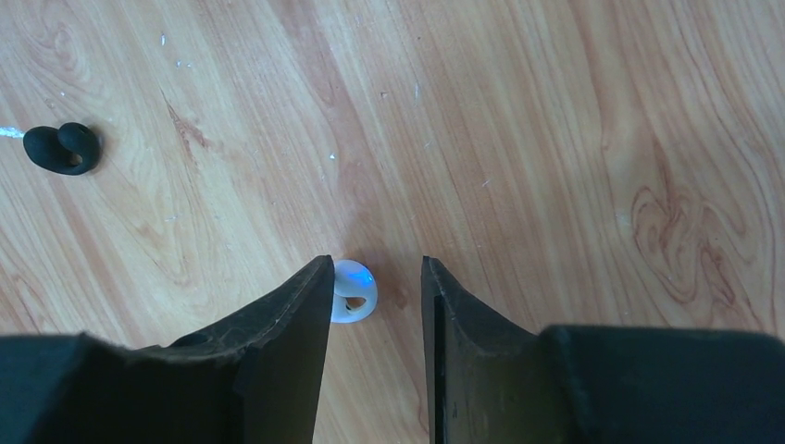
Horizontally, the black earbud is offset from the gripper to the left.
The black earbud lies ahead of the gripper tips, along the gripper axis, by 51 mm.
